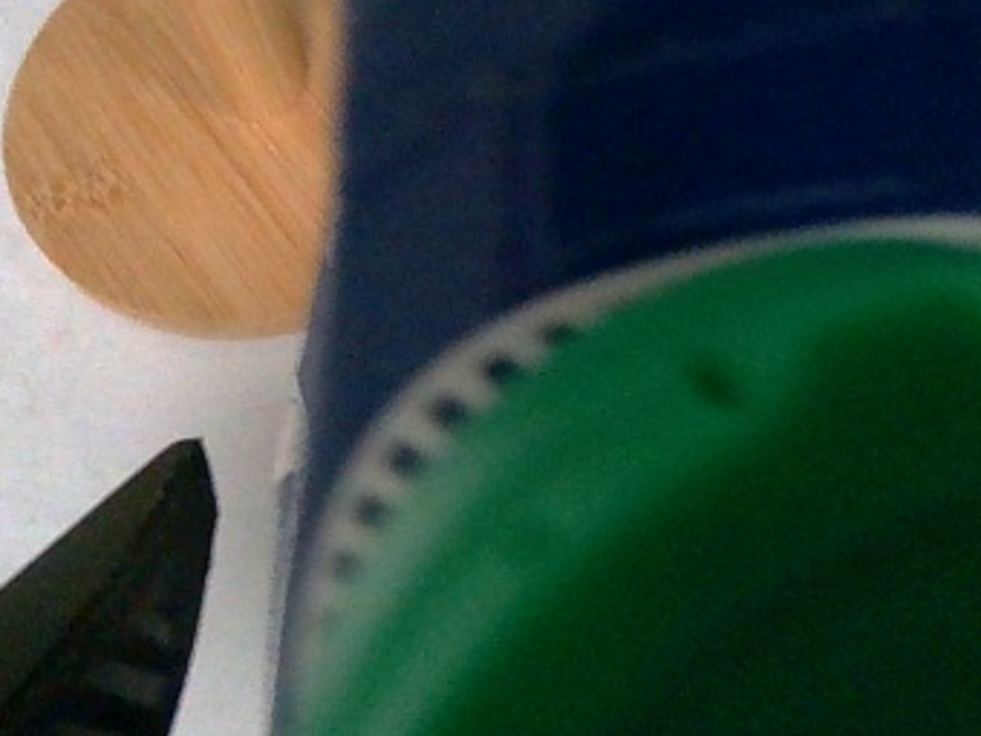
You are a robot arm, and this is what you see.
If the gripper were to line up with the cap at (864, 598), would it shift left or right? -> Right.
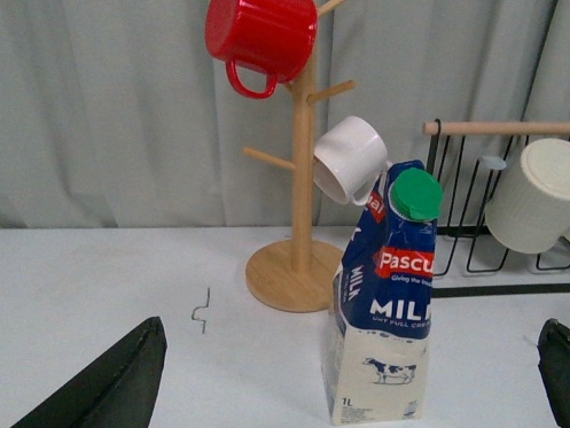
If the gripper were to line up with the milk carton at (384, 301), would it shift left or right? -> Right.
